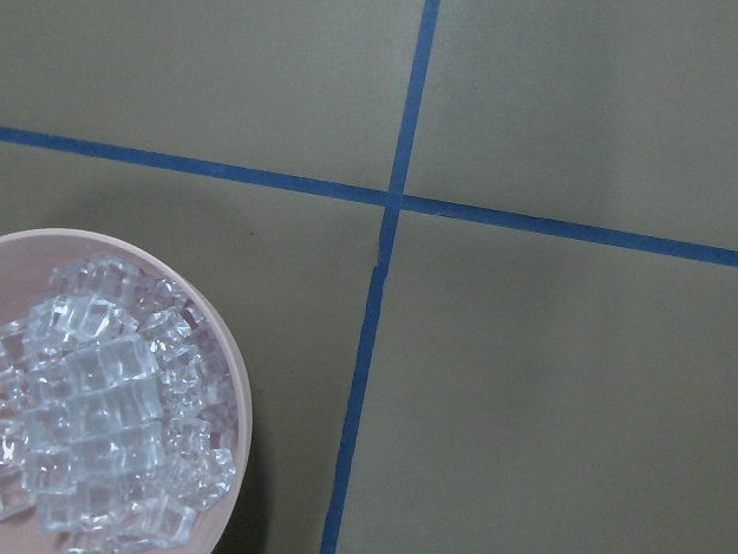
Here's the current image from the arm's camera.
range to the point at <132, 508> (meters) = 0.309
the point at <221, 385> distance from lens (meters) = 0.301
spatial distance the point at <583, 160> to the point at <429, 264> (meters) = 0.121
distance from camera to the point at <451, 150> (meters) = 0.360
straight-line distance the point at <498, 84> to the point at <451, 150> (meters) = 0.054
3D dist the point at <221, 385> to the point at <132, 508> (meters) = 0.088
